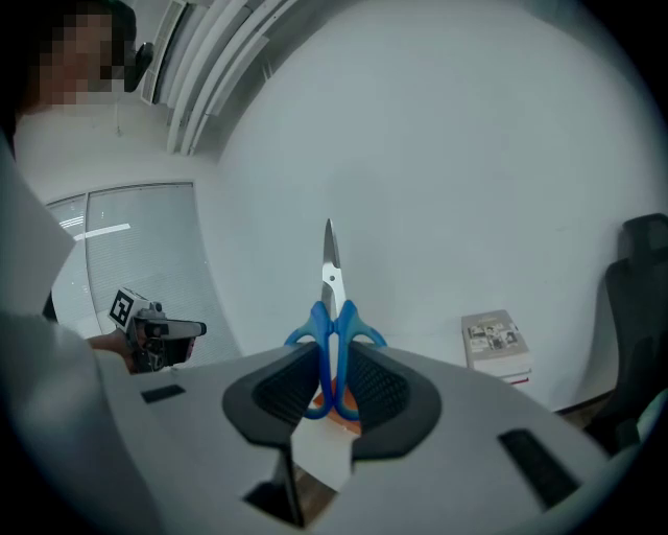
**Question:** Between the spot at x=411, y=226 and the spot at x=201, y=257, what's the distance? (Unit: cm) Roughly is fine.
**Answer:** 156

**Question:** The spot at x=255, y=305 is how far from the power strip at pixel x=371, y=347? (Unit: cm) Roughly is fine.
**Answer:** Power strip not visible

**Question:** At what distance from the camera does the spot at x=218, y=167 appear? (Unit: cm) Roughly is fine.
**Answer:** 130

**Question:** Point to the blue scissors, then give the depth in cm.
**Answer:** x=331, y=275, 13 centimeters

